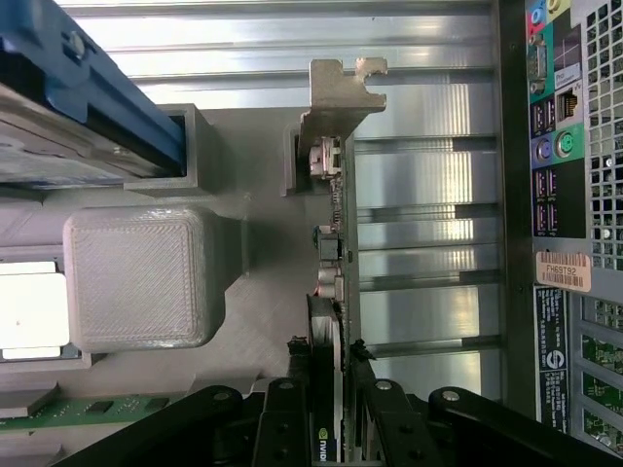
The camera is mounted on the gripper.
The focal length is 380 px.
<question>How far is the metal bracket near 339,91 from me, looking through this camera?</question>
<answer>About 9.8 cm.</answer>
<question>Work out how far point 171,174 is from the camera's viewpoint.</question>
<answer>About 17.1 cm.</answer>
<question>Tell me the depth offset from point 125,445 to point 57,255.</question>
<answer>About 11.7 cm.</answer>
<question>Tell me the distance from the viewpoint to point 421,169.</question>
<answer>About 22.6 cm.</answer>
